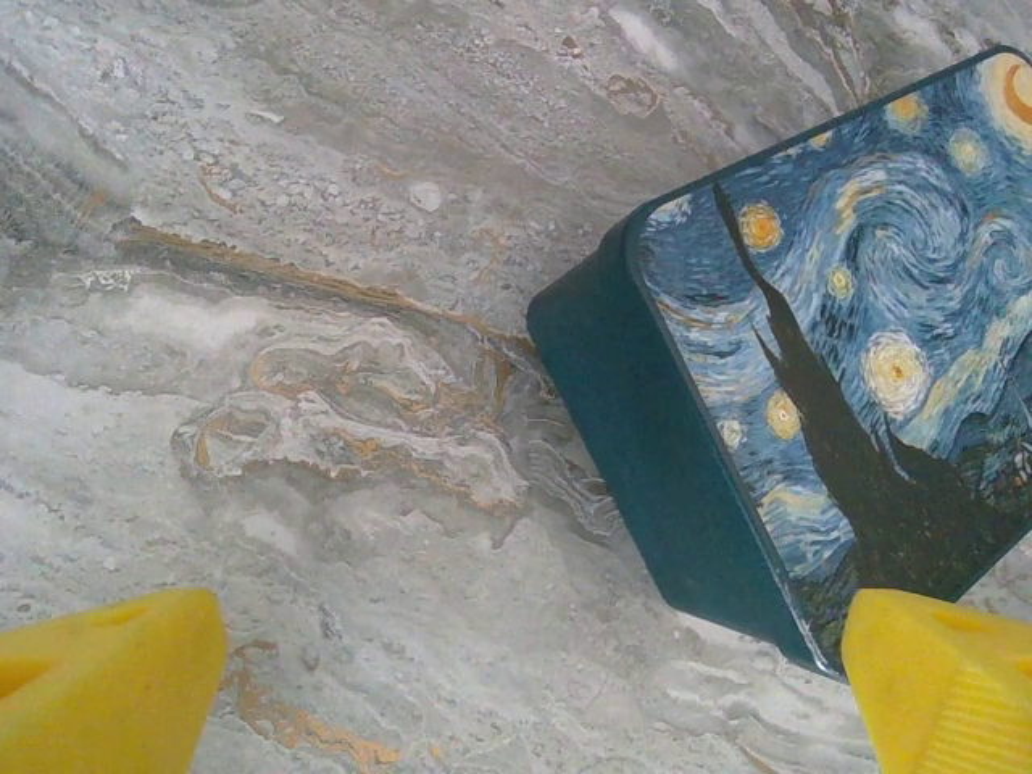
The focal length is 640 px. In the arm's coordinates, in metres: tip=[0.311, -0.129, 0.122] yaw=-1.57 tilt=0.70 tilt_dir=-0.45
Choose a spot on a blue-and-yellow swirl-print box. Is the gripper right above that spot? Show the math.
Blue-and-yellow swirl-print box: at (786, 355)
Going straight down, the gripper lands at: (411, 560)
Error right in the image ≈ 0.078 m
Error up in the image ≈ 0.053 m
Image right, in the arm's axes = (cos(yaw), sin(yaw)) = (cos(-1.57), sin(-1.57)) = (0.001, -1.000)
Image up, in the arm's axes = (-sin(yaw), cos(yaw)) = (1.000, 0.001)
Move = error right · image right + error up · image up = 0.078 · (0.001, -1.000) + 0.053 · (1.000, 0.001) = (0.053, -0.078) m
New position = tip + move = (0.311, -0.129) + (0.053, -0.078) = (0.364, -0.207) m
Length of the move = √(0.053² + (-0.078)²) = 0.094 m
Lined up (within 0.02 m)? 0.094 ≥ 0.02, so no
